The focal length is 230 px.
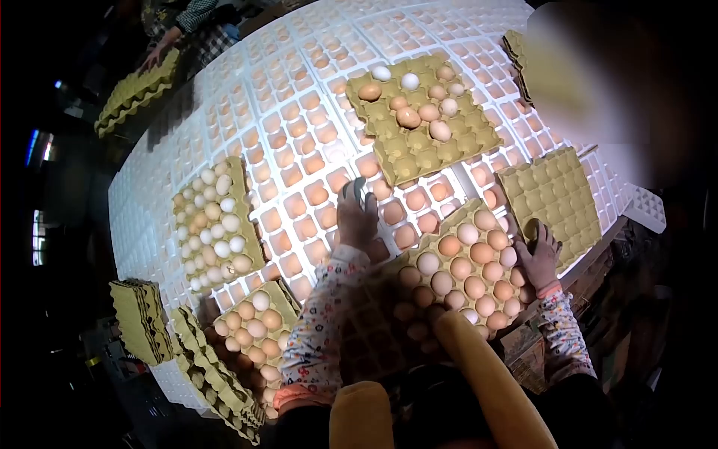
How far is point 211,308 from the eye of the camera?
486mm

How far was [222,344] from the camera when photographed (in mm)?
397

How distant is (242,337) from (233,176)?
0.37 m

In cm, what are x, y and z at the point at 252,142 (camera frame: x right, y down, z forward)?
(-34.0, -23.6, 53.5)

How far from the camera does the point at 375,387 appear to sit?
194 millimetres

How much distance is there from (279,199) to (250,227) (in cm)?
9.6

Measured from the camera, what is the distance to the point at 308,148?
1.691ft

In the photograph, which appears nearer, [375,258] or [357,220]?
[357,220]

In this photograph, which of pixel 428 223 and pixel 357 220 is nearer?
pixel 357 220

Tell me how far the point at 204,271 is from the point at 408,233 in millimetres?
512

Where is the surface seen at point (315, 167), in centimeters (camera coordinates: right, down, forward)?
(-14.5, -14.5, 52.1)

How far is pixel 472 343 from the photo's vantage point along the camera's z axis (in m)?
0.24

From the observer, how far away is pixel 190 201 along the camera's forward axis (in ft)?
1.54

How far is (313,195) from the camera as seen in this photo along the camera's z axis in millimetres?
503

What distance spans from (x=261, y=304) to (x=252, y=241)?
0.15m

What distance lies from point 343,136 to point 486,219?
1.174 feet

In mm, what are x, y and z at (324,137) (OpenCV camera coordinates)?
(-122, -217, 510)

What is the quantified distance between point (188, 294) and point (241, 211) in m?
0.34

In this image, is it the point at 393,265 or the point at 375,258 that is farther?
the point at 375,258

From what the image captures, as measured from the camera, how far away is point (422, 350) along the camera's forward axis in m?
0.41

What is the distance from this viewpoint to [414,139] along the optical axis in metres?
0.47
